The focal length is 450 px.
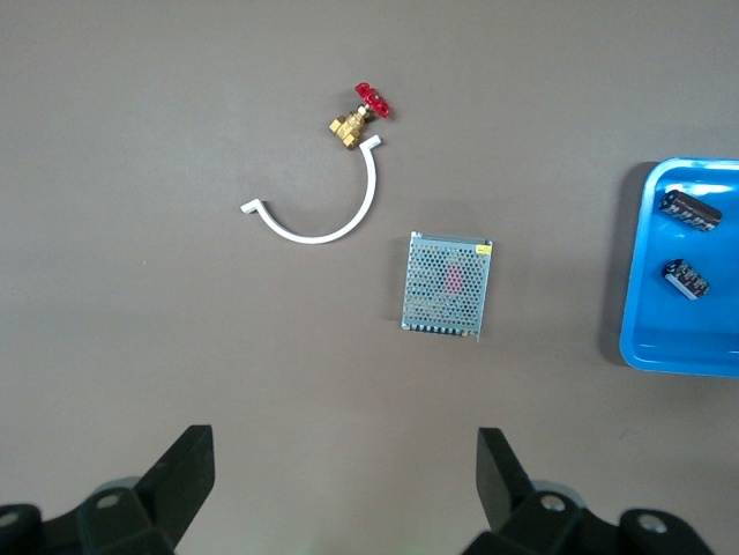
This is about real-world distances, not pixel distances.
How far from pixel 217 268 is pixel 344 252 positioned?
7.01 inches

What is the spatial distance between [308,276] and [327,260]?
0.034 meters

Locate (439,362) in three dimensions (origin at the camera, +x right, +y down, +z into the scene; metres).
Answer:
(0.091, 0.110, 0.615)

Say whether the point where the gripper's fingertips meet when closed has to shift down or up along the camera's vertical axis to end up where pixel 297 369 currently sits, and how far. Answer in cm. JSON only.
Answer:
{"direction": "down", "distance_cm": 6.0}

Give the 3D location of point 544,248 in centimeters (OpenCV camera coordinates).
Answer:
(22.2, -4.5, 58.0)

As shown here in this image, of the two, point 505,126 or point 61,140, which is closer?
point 505,126

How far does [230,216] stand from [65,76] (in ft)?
0.927

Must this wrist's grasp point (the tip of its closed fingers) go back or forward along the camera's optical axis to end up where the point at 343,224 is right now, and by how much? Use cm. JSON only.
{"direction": "forward", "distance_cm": 43.0}

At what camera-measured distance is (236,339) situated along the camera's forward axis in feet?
2.068

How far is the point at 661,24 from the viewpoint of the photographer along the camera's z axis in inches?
20.78

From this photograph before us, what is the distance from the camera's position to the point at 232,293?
0.620 m

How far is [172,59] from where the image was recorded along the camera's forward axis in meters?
0.574

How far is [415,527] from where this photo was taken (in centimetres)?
65.8

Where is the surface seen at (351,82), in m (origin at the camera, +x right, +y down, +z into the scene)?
(-0.027, -0.252, 0.564)

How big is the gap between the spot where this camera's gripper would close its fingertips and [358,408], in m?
0.485

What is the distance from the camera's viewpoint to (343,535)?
669mm

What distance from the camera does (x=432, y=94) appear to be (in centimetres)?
55.9

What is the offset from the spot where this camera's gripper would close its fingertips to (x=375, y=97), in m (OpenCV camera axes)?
(0.013, -0.280, 0.363)

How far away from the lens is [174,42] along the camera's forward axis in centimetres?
57.0

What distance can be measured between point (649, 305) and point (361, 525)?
0.510 m

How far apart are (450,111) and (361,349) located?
1.092 ft

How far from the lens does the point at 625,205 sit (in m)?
0.564

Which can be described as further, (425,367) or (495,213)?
(425,367)

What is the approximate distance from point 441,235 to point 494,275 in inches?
3.48

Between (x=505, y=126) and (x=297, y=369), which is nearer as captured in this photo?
(x=505, y=126)

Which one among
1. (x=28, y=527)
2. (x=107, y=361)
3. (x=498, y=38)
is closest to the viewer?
(x=28, y=527)

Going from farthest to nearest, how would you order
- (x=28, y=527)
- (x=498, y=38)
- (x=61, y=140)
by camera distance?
(x=61, y=140), (x=498, y=38), (x=28, y=527)
